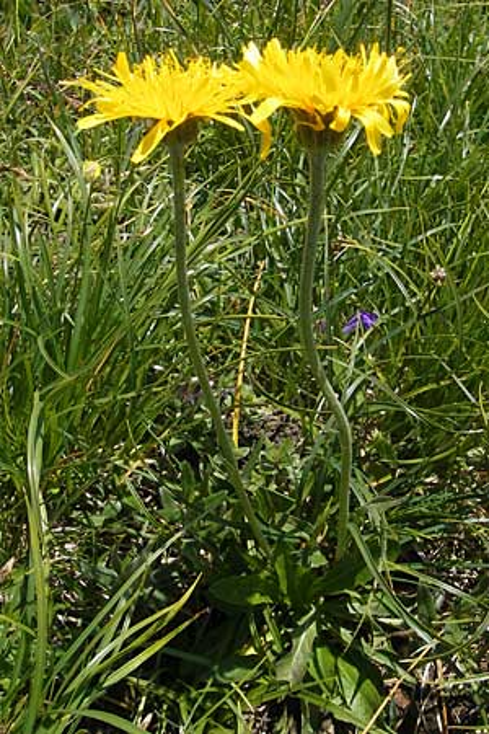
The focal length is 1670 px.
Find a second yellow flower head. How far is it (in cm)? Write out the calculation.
Pixel: (326, 90)
Edge pixels: (243, 77), (408, 101)
Apparent span = √((408 - 243)² + (101 - 77)²) = 167 px
Real span ≈ 5.1 cm
Distance from the camera = focal length · real span / apparent span = 1670 · 5.1 / 167 = 51.0 cm
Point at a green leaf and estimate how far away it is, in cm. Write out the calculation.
Pixel: (299, 653)
Edge pixels: (287, 679), (313, 619)
Apparent span = √((313 - 287)² + (679 - 619)²) = 65 px
Real span ≈ 2.5 cm
Distance from the camera = focal length · real span / apparent span = 1670 · 2.5 / 65 = 64.2 cm
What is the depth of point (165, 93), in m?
0.53
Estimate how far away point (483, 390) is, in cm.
72.6
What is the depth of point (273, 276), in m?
0.77
